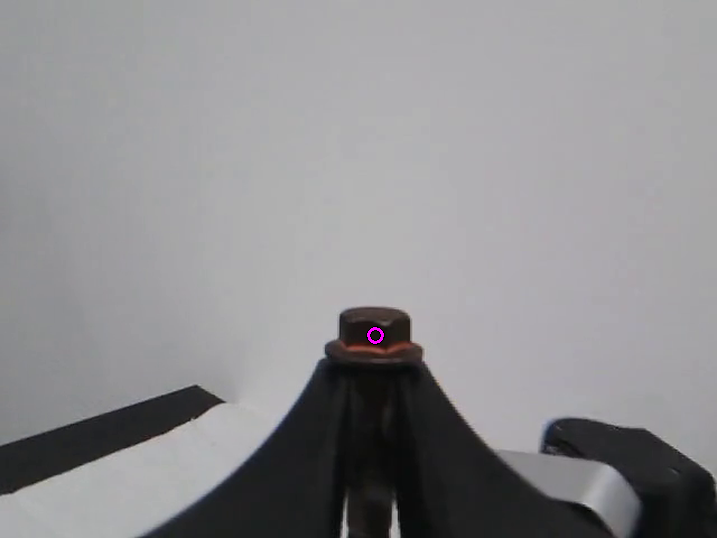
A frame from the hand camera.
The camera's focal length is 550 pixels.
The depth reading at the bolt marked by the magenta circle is 0.106 metres.
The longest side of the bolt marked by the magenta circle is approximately 0.014 metres.
